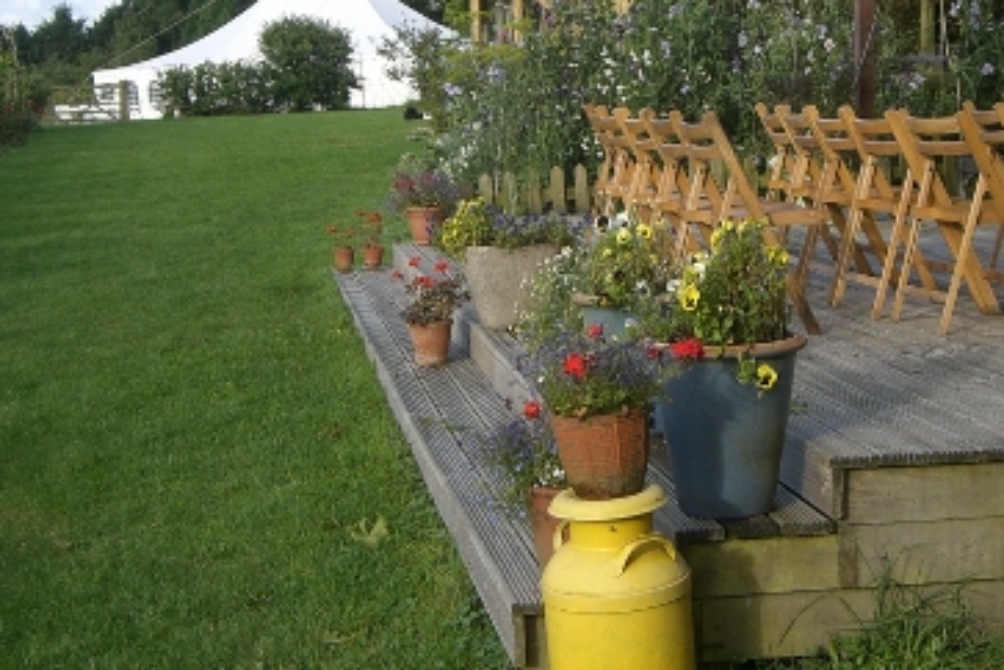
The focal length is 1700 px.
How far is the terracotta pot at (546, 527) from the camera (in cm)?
371.4
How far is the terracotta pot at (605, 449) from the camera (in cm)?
349.0
